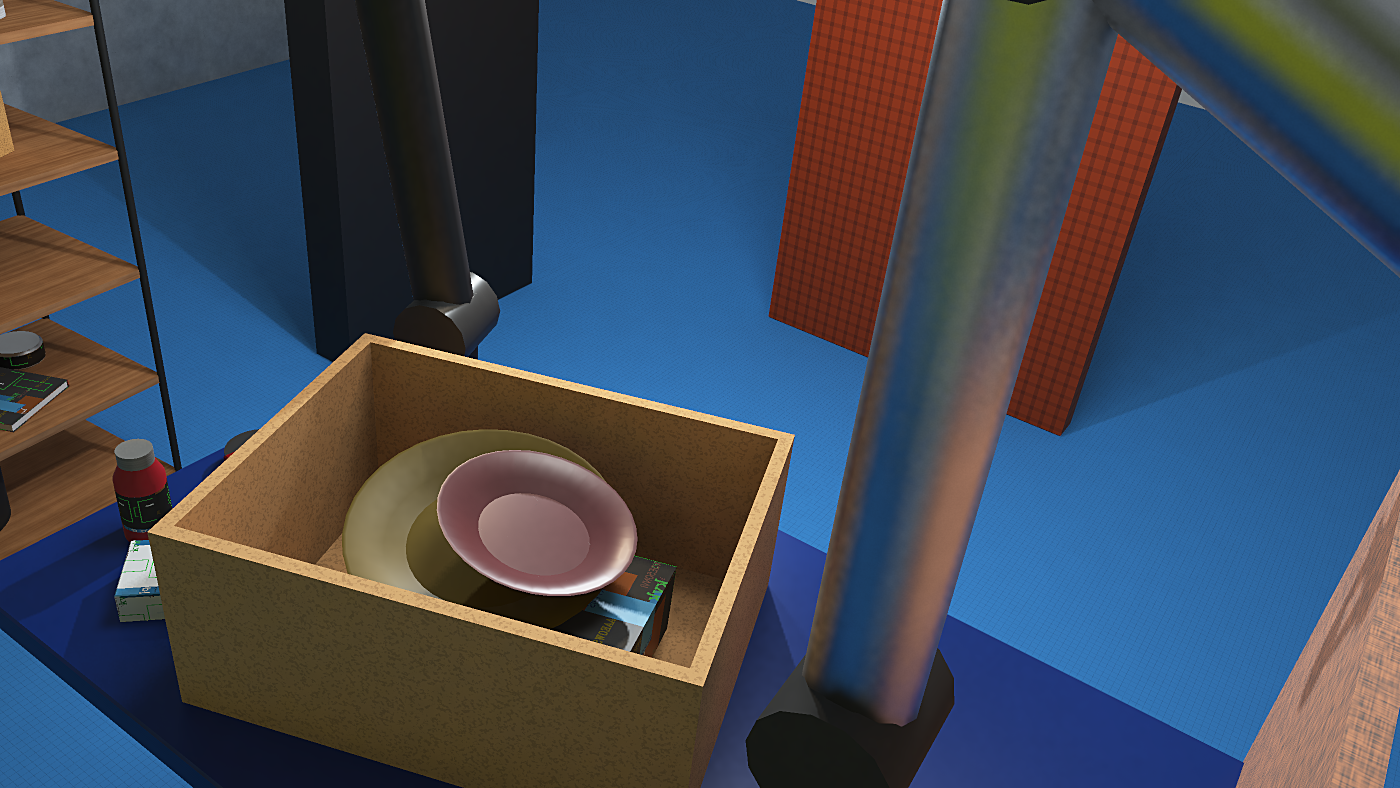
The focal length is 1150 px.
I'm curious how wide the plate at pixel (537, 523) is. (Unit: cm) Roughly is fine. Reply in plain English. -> The width across the plate at pixel (537, 523) works out to 16 cm.
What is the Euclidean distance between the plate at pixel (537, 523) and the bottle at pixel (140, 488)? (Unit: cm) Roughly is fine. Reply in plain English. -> Measured point to point, the plate at pixel (537, 523) and the bottle at pixel (140, 488) are 37 cm apart.
